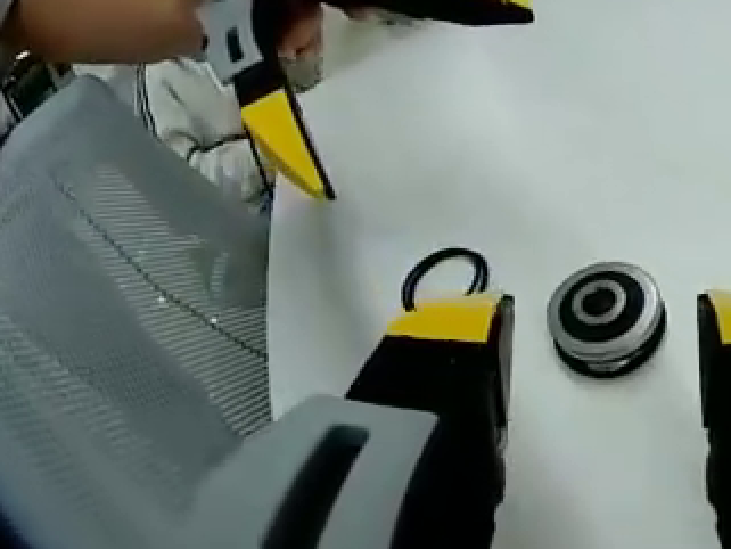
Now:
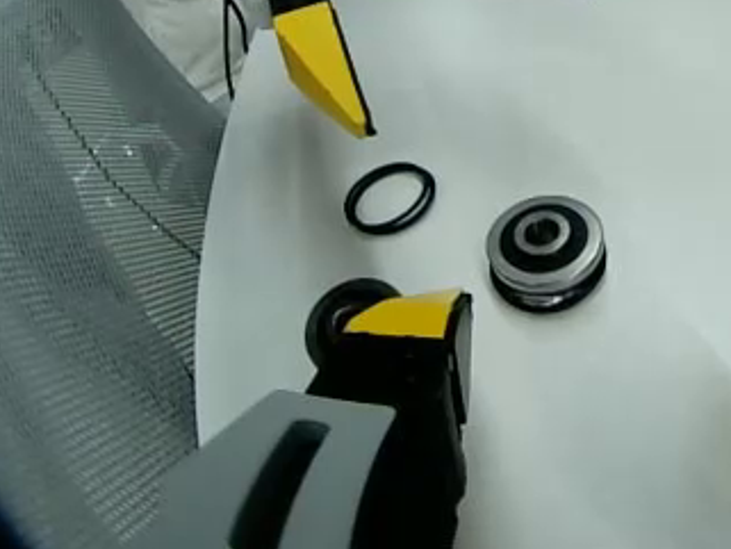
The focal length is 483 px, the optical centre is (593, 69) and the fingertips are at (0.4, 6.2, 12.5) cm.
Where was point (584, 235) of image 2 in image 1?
[640, 298]
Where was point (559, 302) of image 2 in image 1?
[624, 366]
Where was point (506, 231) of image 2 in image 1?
[564, 304]
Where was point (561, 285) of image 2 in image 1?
[624, 351]
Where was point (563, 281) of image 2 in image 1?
[625, 346]
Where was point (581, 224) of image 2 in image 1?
[636, 287]
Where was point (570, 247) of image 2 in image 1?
[628, 312]
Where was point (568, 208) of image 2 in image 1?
[621, 273]
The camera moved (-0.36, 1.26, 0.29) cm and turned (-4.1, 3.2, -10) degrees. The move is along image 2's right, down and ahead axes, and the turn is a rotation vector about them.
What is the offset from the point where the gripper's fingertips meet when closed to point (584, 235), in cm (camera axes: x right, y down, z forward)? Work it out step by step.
In image 1: (640, 298)
Lens distortion: too large to triangulate
Depth ≈ 16.0 cm
Right of the camera ≈ -0.3 cm
Down from the camera ≈ 5.8 cm
Offset = (right, down, depth) - fingertips = (-0.3, 5.8, 16.0) - (0.4, 6.2, 12.5) = (-0.7, -0.4, 3.5) cm
Would closing now pinch that exact spot? no
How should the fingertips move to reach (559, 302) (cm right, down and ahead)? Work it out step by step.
In image 1: (624, 366)
Lens distortion: too large to triangulate
Depth ≈ 15.0 cm
Right of the camera ≈ -1.1 cm
Down from the camera ≈ 7.9 cm
Offset = (right, down, depth) - fingertips = (-1.1, 7.9, 15.0) - (0.4, 6.2, 12.5) = (-1.5, 1.7, 2.5) cm
Would closing now pinch that exact spot? no
